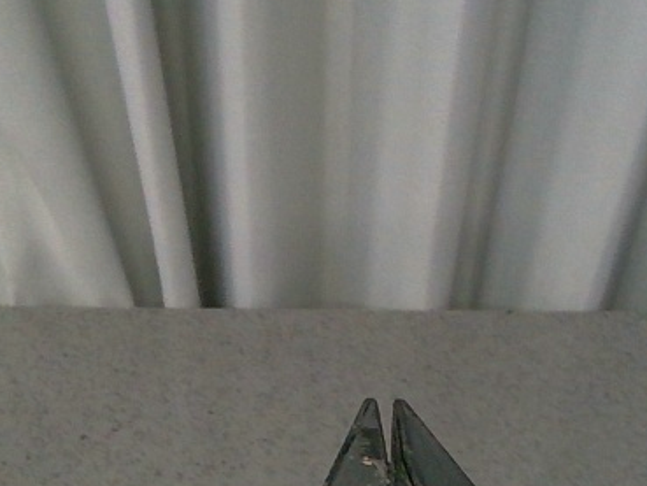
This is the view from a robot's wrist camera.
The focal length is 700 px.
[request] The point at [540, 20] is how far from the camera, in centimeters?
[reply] 50.2 cm or so.
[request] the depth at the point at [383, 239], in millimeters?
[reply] Approximately 565 mm.
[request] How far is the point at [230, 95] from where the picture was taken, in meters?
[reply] Close to 0.473 m.
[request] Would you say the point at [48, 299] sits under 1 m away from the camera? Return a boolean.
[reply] True
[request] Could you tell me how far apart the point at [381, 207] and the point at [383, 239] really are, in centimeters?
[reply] About 2.8 cm.
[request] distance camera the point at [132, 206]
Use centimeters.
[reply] About 53.5 cm from the camera.
